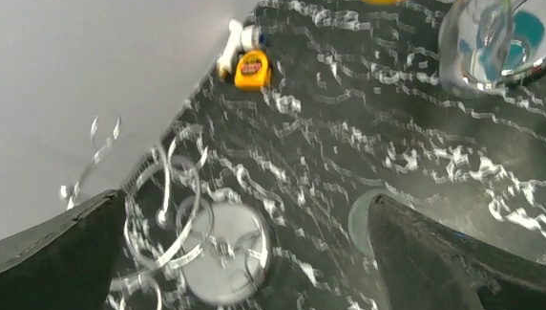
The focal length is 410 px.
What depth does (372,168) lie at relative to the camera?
1.811ft

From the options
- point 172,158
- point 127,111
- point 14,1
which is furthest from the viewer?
point 172,158

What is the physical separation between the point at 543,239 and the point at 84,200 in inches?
25.24

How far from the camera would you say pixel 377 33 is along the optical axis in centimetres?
62.1

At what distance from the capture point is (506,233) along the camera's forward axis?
1.528 feet

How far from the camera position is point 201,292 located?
1.866 feet

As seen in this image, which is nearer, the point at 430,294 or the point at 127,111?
the point at 430,294

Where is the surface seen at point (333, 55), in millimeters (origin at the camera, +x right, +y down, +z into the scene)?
(92, -152, 638)

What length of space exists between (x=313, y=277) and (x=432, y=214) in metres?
0.166

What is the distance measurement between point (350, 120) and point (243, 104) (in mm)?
183

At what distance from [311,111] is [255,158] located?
110mm

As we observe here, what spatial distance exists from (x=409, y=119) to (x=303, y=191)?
172mm

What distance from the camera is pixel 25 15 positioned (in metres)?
0.481

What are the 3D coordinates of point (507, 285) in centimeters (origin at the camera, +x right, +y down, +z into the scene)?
(4.1, 2.3, 7.3)

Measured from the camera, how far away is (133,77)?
633 mm

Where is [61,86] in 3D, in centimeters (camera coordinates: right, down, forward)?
(-29.4, -9.5, 55.5)

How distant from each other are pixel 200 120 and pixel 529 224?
488 millimetres

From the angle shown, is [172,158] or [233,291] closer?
[233,291]

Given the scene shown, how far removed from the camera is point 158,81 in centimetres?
67.5

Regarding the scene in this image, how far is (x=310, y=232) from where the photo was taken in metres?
0.556

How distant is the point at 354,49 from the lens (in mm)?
628

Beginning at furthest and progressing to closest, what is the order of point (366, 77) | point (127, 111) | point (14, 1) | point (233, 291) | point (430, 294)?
point (127, 111) → point (366, 77) → point (233, 291) → point (14, 1) → point (430, 294)

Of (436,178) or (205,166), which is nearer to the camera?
(436,178)
